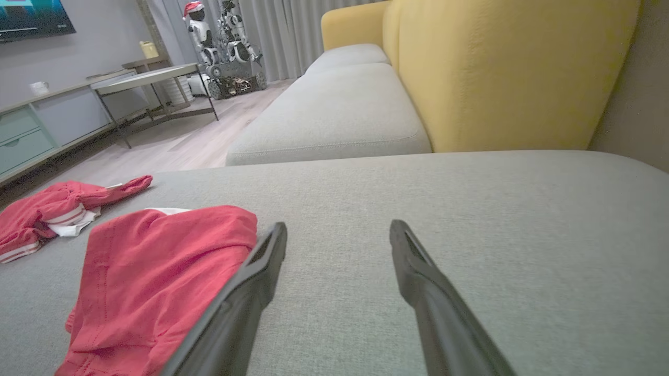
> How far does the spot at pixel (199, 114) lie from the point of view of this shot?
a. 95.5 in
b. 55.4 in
a.
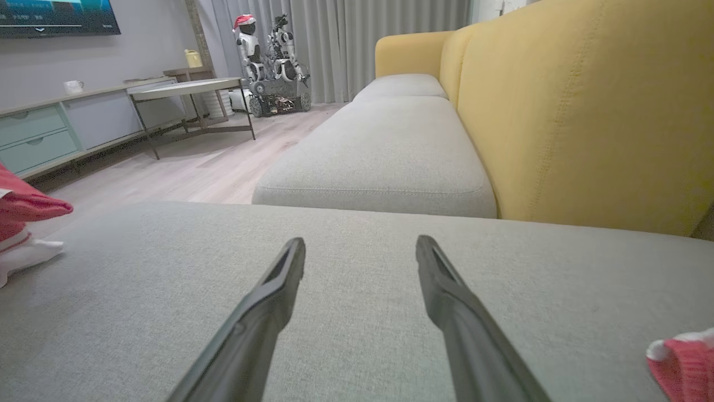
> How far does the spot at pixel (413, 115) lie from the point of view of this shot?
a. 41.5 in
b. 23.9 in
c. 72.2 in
a.
